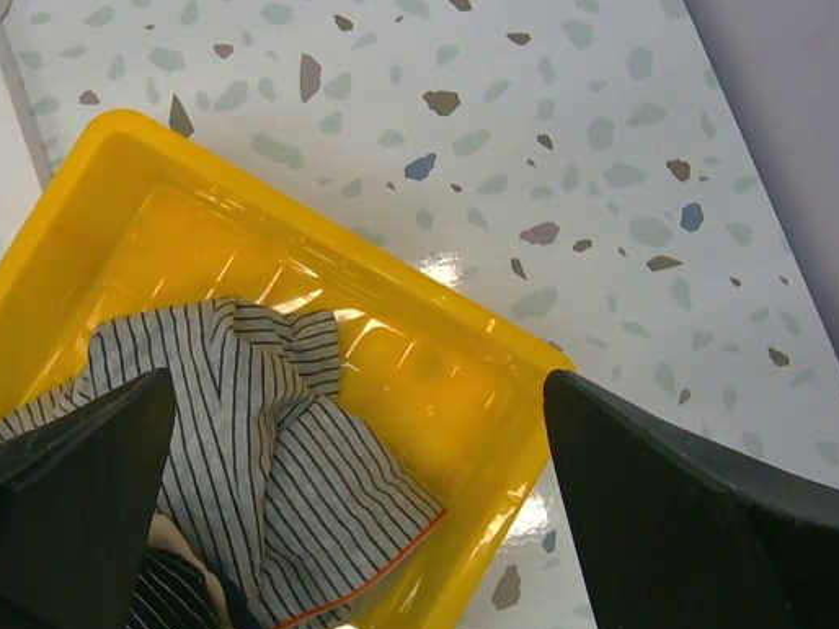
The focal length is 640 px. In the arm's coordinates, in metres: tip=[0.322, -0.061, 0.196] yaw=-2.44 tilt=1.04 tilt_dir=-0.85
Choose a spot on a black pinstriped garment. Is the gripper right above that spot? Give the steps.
Black pinstriped garment: pixel (288, 495)
Going straight down, the gripper lands at: (375, 401)
Gap right in the picture ≈ -0.036 m
Gap up in the picture ≈ -0.041 m
Picture right, in the arm's axes = (cos(yaw), sin(yaw)) = (cos(-2.44), sin(-2.44)) = (-0.764, -0.645)
Picture up, in the arm's axes = (-sin(yaw), cos(yaw)) = (0.645, -0.764)
Move = gap right · picture right + gap up · picture up = -0.036 · (-0.764, -0.645) + (-0.041) · (0.645, -0.764) = (0.001, 0.055) m
New position = tip + move = (0.322, -0.061) + (0.001, 0.055) = (0.323, -0.006) m
Distance to move = √(0.001² + 0.055²) = 0.055 m
Lined up (within 0.02 m)? 0.055 ≥ 0.02, so no
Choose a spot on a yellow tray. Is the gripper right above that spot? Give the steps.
Yellow tray: pixel (146, 221)
Going straight down, the gripper lands at: (375, 401)
Gap right in the picture ≈ -0.121 m
Gap up in the picture ≈ 0.094 m
Picture right, in the arm's axes = (cos(yaw), sin(yaw)) = (cos(-2.44), sin(-2.44)) = (-0.764, -0.645)
Picture up, in the arm's axes = (-sin(yaw), cos(yaw)) = (0.645, -0.764)
Move = gap right · picture right + gap up · picture up = -0.121 · (-0.764, -0.645) + 0.094 · (0.645, -0.764) = (0.153, 0.006) m
New position = tip + move = (0.322, -0.061) + (0.153, 0.006) = (0.475, -0.055) m
Distance to move = √(0.153² + 0.006²) = 0.153 m
Lined up (within 0.02 m)? 0.153 ≥ 0.02, so no
